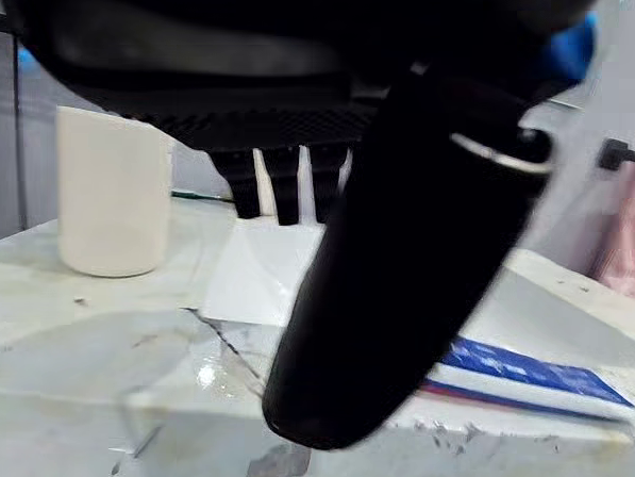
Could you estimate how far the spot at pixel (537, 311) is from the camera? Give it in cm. Looks like 44.5 cm.
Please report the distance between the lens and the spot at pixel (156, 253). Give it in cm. About 26.7 cm.
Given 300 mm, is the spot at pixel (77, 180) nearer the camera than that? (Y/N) Y.
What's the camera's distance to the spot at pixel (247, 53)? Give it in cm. Looks like 4.7 cm.
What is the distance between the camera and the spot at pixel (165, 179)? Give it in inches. The spot at pixel (165, 179) sits about 10.1 in away.
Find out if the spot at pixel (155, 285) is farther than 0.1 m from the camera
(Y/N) Y.
